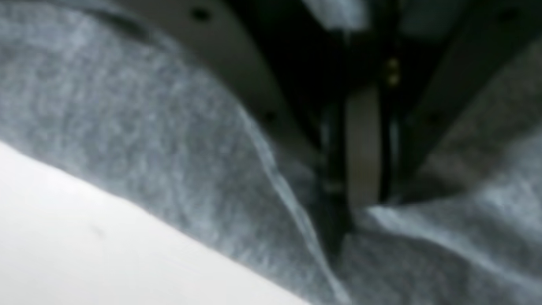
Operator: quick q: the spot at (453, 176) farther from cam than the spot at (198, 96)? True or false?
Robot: false
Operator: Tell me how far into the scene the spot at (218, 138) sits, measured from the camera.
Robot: around 12.9 cm
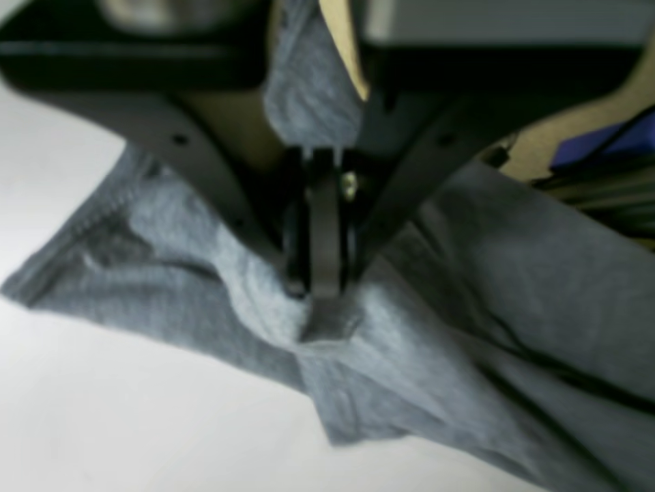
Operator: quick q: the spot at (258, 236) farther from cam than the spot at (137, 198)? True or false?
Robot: false
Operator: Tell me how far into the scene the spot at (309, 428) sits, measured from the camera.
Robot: around 23.4 cm
